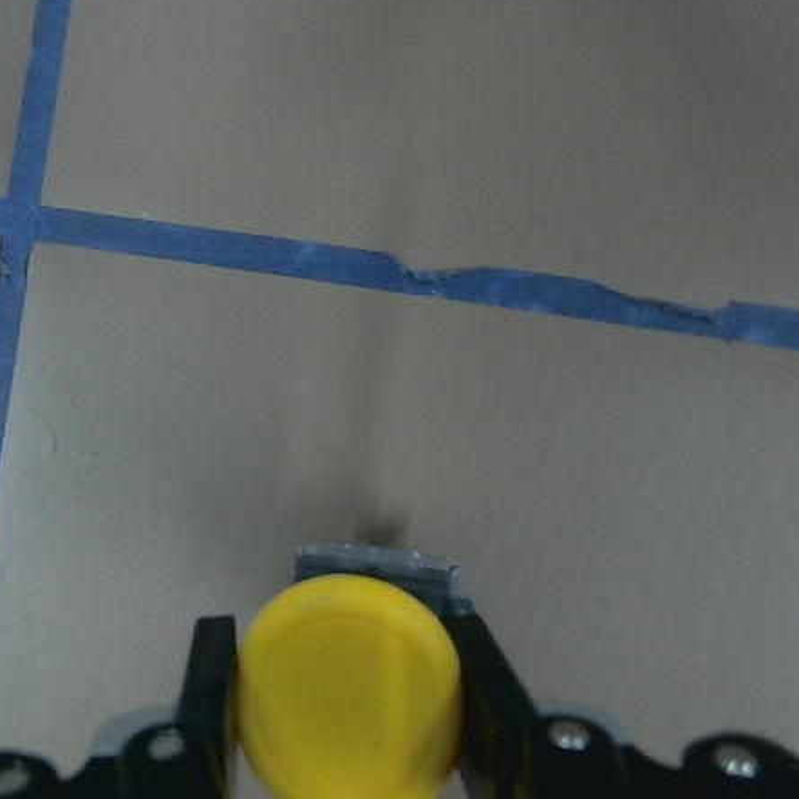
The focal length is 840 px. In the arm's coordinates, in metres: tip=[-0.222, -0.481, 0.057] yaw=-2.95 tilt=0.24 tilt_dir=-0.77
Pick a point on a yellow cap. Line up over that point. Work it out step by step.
Yellow cap: pixel (351, 673)
Going straight down, the gripper lands at: (338, 667)
Offset right in the image: about 0.004 m
Offset up in the image: about 0.004 m
Image right, in the arm's axes = (cos(yaw), sin(yaw)) = (cos(-2.95), sin(-2.95)) = (-0.982, -0.190)
Image up, in the arm's axes = (-sin(yaw), cos(yaw)) = (0.190, -0.982)
Move = offset right * image right + offset up * image up = 0.004 * (-0.982, -0.190) + 0.004 * (0.190, -0.982) = (-0.003, -0.005) m
Goal = tip + move = (-0.222, -0.481) + (-0.003, -0.005) = (-0.225, -0.486) m
Length of the move = sqrt((-0.003)^2 + (-0.005)^2) = 0.006 m
Lined up already (within 0.02 m)? 0.006 < 0.02, so yes
